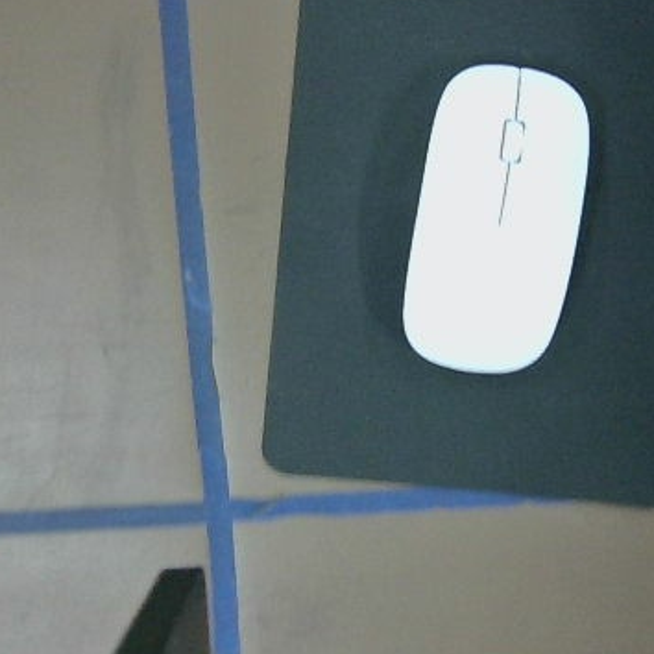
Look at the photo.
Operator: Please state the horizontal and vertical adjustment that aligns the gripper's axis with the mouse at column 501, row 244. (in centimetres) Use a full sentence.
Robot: To aim the arm at the mouse at column 501, row 244, jog it 2.4 centimetres right and 5.1 centimetres up.
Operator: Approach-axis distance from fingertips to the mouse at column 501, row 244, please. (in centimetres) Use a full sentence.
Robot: The forward offset of the mouse at column 501, row 244 from the gripper's fingertips along the gripper's axis is 15.5 centimetres.
